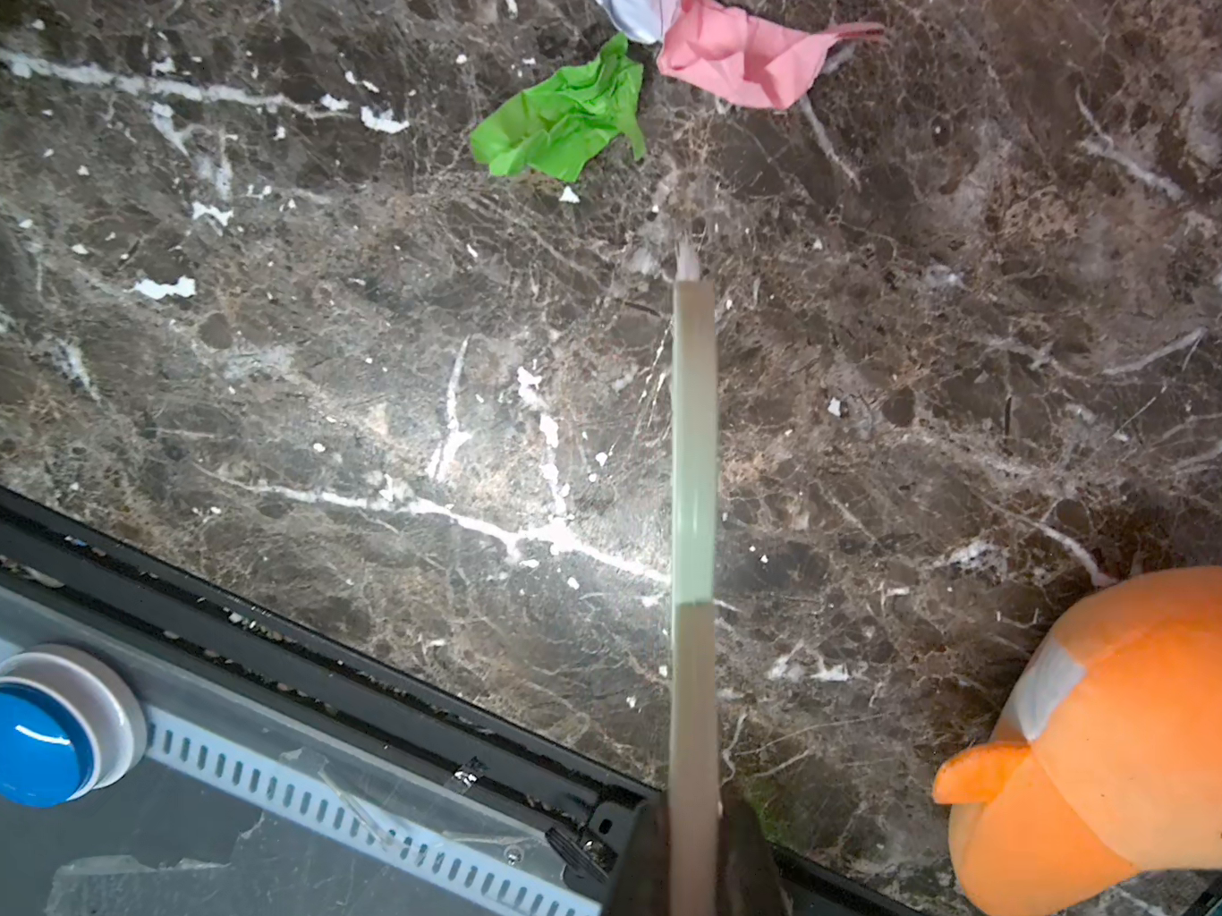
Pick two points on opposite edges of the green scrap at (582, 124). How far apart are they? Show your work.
Real size ≈ 6.6 cm
Edge pixels: (498, 175), (640, 90)
Size in pixels = √((640 − 498)² + (175 − 90)²) = 165 px
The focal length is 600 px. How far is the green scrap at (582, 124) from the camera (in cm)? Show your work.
Depth = focal length × real size / size in pixels = 600 × 6.6 / 165 = 24.0 cm
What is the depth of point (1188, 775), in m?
0.218
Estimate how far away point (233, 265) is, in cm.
28.6
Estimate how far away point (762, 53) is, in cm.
24.1
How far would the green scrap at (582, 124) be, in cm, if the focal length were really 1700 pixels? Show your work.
Depth = focal length × real size / size in pixels = 1700 × 6.6 / 165 = 68.0 cm
